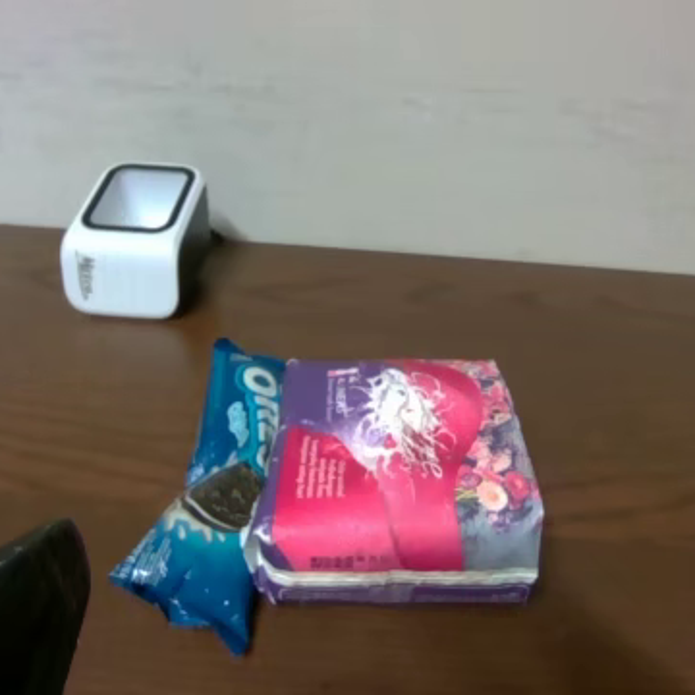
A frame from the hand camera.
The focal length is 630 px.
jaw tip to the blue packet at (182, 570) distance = 18.3 centimetres
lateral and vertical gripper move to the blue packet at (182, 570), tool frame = left by 8.5 centimetres / down by 11.3 centimetres
